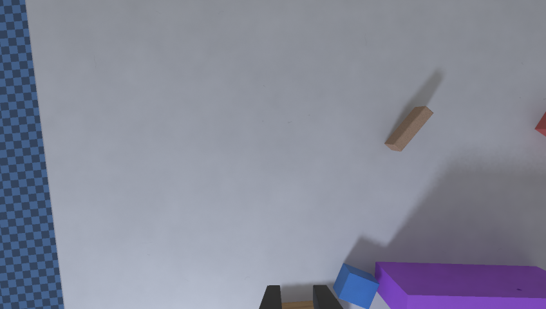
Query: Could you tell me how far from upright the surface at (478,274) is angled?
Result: 0 deg
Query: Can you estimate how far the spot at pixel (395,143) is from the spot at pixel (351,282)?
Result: 158 millimeters
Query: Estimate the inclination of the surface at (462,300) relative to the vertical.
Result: 90 deg
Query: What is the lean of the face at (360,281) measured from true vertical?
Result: 89 deg
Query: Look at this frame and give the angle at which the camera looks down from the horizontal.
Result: 85 deg
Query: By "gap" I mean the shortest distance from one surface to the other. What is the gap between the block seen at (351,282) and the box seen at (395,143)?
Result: 141 millimeters
